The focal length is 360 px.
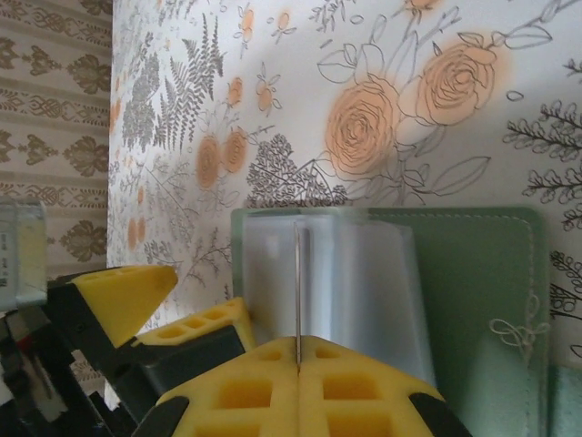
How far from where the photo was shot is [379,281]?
122mm

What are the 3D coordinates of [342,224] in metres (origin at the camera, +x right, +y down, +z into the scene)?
(0.018, 0.002, 0.134)

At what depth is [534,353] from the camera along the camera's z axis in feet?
0.31

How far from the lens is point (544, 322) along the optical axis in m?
0.09

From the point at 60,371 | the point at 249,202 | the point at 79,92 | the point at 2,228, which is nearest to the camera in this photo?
the point at 2,228

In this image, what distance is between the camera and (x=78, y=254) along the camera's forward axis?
22.81 inches

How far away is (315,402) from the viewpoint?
0.06 meters

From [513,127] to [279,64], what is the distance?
0.13 meters

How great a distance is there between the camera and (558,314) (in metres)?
0.09

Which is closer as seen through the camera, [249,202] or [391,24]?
[391,24]

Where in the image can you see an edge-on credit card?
(298,282)

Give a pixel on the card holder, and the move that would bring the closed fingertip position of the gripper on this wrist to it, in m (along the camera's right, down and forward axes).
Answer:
[483,273], offset (0.056, -0.019, 0.013)

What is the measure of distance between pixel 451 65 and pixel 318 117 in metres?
0.07

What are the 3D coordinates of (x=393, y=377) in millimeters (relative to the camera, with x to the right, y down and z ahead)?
(19, 31, 69)

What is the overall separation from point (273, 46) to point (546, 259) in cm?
17.0

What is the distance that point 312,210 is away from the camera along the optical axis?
0.542ft

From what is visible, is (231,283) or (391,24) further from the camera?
(231,283)

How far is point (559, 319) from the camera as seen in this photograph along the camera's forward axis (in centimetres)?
9.2

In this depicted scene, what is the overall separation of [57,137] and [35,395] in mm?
558
